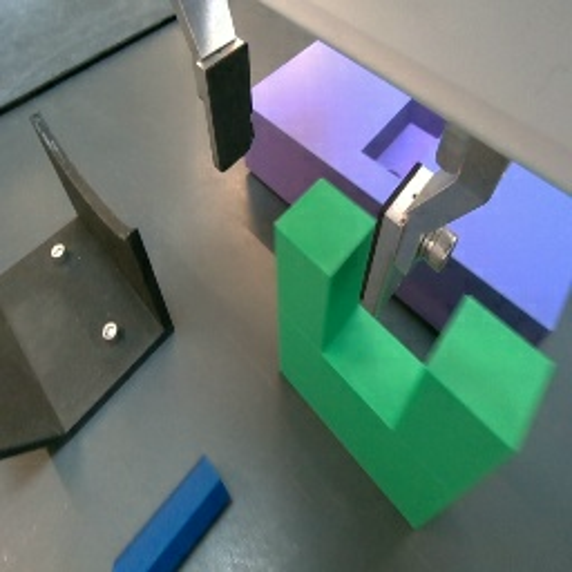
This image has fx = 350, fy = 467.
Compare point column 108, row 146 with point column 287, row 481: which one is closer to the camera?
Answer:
point column 287, row 481
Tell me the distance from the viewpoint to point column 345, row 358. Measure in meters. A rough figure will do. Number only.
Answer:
0.17
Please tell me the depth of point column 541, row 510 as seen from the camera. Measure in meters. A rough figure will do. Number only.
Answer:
0.18
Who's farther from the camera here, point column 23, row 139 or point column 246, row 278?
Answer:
point column 23, row 139
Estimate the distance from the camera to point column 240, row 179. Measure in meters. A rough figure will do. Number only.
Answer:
0.31
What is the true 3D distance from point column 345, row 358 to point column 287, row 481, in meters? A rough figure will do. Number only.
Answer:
0.07
